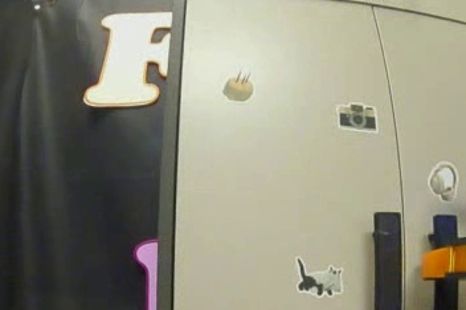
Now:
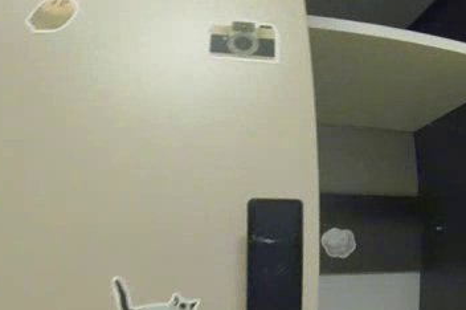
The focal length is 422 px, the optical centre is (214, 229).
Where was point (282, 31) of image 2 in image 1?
[379, 110]
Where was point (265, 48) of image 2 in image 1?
[370, 123]
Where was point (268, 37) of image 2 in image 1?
[371, 116]
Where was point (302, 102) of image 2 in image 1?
[392, 156]
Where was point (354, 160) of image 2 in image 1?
hidden
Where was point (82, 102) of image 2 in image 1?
[269, 153]
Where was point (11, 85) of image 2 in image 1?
[219, 137]
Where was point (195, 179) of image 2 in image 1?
[338, 201]
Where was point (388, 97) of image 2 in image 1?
hidden
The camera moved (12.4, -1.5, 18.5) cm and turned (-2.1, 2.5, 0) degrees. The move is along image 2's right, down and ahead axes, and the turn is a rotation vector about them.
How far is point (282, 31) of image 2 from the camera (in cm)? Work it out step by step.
In image 1: (379, 110)
Lens distortion: too large to triangulate
Depth by eye ≈ 26.6 cm
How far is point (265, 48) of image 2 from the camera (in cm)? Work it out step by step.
In image 1: (370, 123)
Lens distortion: too large to triangulate
Depth by eye ≈ 26.4 cm
